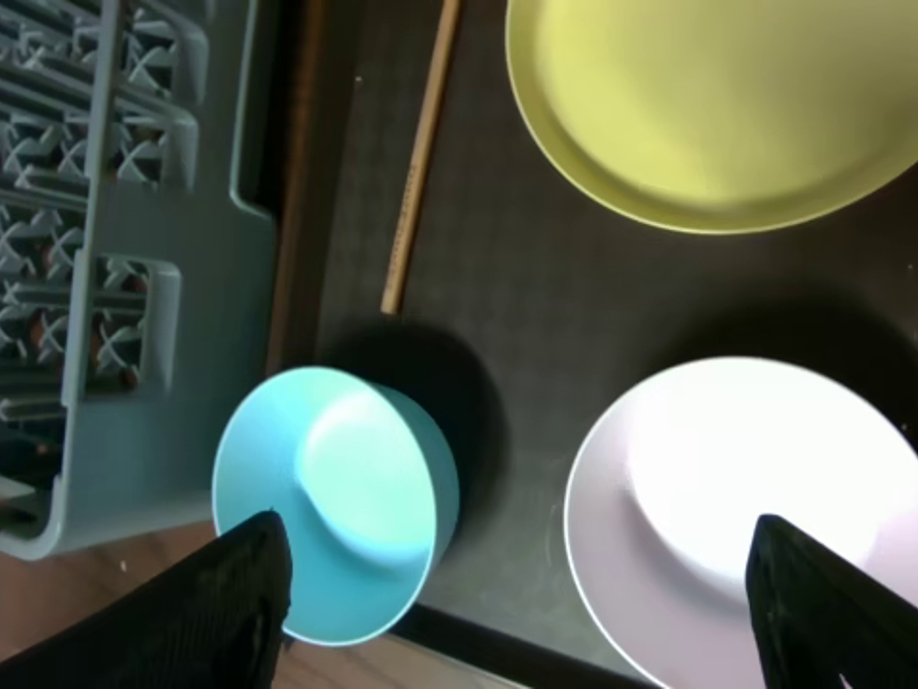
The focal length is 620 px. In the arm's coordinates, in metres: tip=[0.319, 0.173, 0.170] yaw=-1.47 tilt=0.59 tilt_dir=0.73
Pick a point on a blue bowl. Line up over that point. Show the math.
Blue bowl: pixel (335, 456)
Going straight down, the gripper lands at: (666, 444)
Gap right in the image: about -0.163 m
Gap up in the image: about -0.015 m
Image right, in the arm's axes = (cos(yaw), sin(yaw)) = (cos(-1.47), sin(-1.47)) = (0.101, -0.995)
Image up, in the arm's axes = (-sin(yaw), cos(yaw)) = (0.995, 0.101)
Move = gap right * image right + gap up * image up = -0.163 * (0.101, -0.995) + (-0.015) * (0.995, 0.101) = (-0.031, 0.161) m
Target = tip + move = (0.319, 0.173) + (-0.031, 0.161) = (0.288, 0.334) m
Length of the move = sqrt((-0.031)^2 + 0.161^2) = 0.164 m
Lined up already (within 0.02 m)? 0.164 >= 0.02, so no
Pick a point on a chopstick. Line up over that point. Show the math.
Chopstick: pixel (433, 96)
Going straight down, the gripper lands at: (666, 444)
Gap right in the image: about -0.109 m
Gap up in the image: about 0.162 m
Image right, in the arm's axes = (cos(yaw), sin(yaw)) = (cos(-1.47), sin(-1.47)) = (0.101, -0.995)
Image up, in the arm's axes = (-sin(yaw), cos(yaw)) = (0.995, 0.101)
Move = gap right * image right + gap up * image up = -0.109 * (0.101, -0.995) + 0.162 * (0.995, 0.101) = (0.150, 0.125) m
Target = tip + move = (0.319, 0.173) + (0.150, 0.125) = (0.469, 0.298) m
Length of the move = sqrt(0.150^2 + 0.125^2) = 0.195 m
Lined up already (within 0.02 m)? 0.195 >= 0.02, so no
